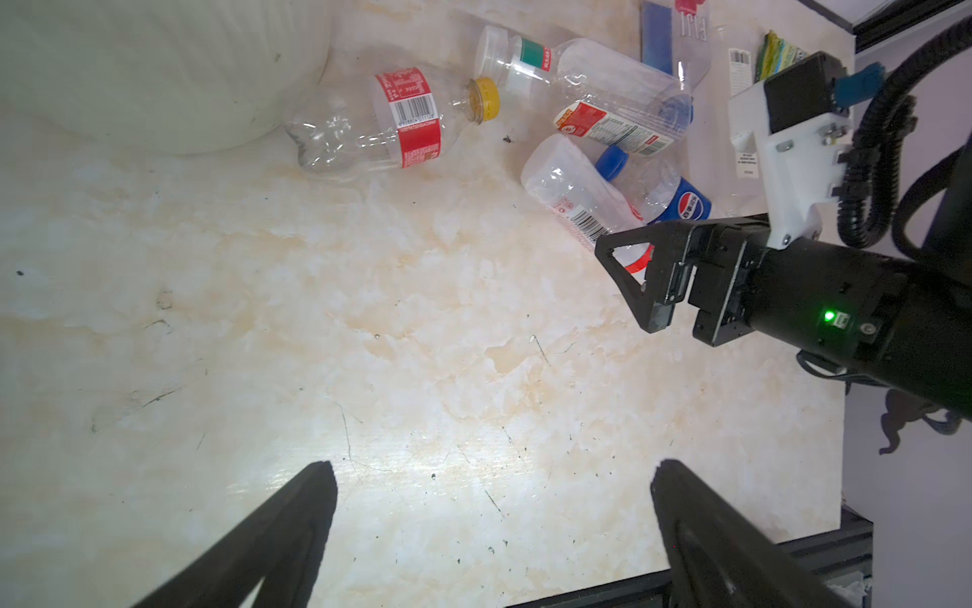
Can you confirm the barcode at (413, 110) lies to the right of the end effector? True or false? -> False
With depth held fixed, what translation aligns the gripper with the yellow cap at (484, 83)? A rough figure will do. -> Depth aside, aligning with the yellow cap at (484, 83) needs a move of 2mm left and 104mm up.
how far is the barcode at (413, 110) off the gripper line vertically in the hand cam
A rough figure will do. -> The gripper's vertical error to the barcode at (413, 110), expressed in its own frame, is 86mm up.
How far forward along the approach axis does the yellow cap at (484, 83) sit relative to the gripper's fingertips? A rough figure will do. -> The forward offset of the yellow cap at (484, 83) from the gripper's fingertips along the tool axis is 252mm.
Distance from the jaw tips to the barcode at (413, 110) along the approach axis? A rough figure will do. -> Along where the gripper points, the separation between its tips and the barcode at (413, 110) is 202mm.
